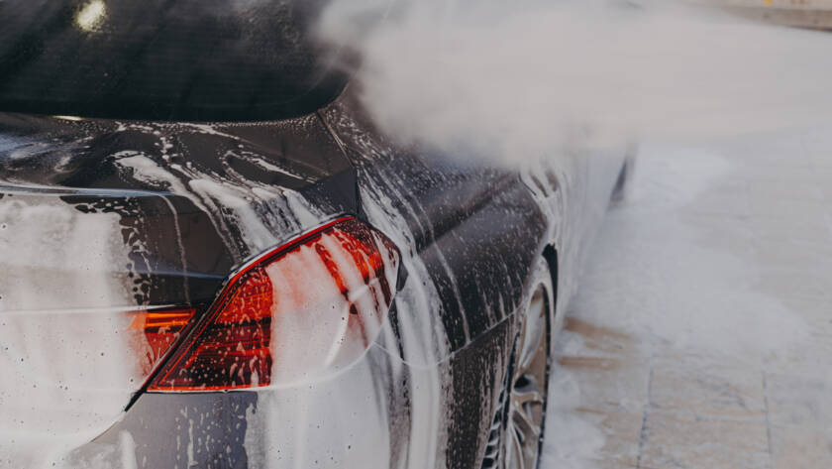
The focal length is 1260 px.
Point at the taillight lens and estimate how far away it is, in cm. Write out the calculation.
Location: (290, 312)
Edge pixels: (150, 390), (397, 251)
Size in pixels = sqrt((397 - 150)**2 + (390 - 251)**2) = 283 px
Actual size ~ 36.0 cm
Distance from the camera = focal length * actual size / size in pixels = 1260 * 36.0 / 283 = 160.3 cm
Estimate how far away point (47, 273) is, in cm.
149.0
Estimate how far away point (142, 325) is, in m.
1.527
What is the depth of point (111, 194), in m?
1.577
